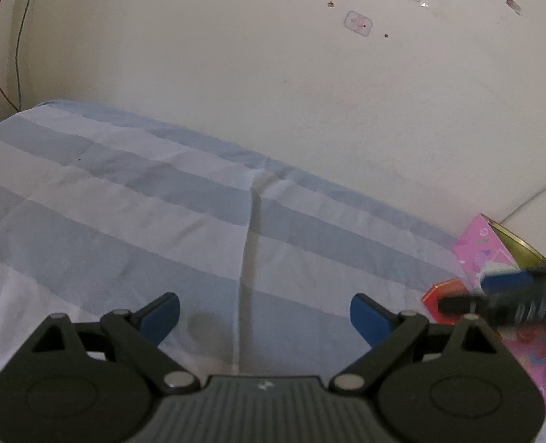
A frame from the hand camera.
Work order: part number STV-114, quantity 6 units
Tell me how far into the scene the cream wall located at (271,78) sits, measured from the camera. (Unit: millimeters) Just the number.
339
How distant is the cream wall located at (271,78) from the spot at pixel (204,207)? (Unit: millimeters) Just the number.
202
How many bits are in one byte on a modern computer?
Eight bits.
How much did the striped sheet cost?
Can't tell from the photo.
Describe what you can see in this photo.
A sheet with broad grey and pale stripes is spread out in front of a plain cream wall. Two black gripper fingers reach in from the bottom. At the right edge there is a pink object and a small reddish item, with blurry dark fingers in front of them.
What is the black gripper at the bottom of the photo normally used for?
Grasping and holding objects.
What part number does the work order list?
STV-114
